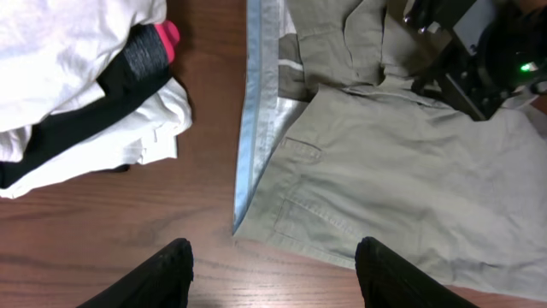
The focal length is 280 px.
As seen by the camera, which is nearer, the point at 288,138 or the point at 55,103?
the point at 55,103

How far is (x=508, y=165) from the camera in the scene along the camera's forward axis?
381mm

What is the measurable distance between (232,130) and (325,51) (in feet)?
0.53

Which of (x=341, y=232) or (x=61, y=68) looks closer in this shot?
(x=61, y=68)

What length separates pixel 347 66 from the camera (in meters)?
0.37

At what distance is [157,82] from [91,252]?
8.31 inches

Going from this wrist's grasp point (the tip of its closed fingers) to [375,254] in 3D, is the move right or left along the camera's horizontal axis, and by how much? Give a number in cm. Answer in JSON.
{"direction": "right", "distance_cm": 3.0}

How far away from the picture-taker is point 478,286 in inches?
14.05

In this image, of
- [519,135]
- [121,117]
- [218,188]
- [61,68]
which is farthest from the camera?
[519,135]

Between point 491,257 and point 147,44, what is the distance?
1.598 ft

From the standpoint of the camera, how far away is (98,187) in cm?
32.3

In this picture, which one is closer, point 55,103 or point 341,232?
point 55,103

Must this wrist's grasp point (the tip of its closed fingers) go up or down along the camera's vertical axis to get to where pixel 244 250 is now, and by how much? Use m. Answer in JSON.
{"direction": "down", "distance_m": 0.083}

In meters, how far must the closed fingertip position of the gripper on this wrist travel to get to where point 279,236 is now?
0.26

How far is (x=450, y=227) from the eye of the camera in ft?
1.19

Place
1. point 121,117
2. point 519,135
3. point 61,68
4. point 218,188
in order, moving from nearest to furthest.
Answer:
1. point 61,68
2. point 121,117
3. point 218,188
4. point 519,135

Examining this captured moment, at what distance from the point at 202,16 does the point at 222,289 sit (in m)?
0.34

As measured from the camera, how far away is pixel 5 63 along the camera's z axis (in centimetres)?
19.4

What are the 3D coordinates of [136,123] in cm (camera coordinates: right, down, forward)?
(-14.4, -3.1, 28.5)

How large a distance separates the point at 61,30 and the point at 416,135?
0.39m

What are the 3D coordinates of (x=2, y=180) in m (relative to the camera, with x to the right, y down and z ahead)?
(-0.235, 0.023, 0.237)

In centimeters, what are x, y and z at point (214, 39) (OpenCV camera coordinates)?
(-7.9, -14.5, 35.1)

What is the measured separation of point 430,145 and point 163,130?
1.109ft

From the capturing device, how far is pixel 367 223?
0.35m

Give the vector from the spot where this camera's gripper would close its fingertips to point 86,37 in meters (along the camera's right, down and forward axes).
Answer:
(-0.148, -0.126, 0.121)

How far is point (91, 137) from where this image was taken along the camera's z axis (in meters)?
0.27

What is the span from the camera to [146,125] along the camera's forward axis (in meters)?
0.29
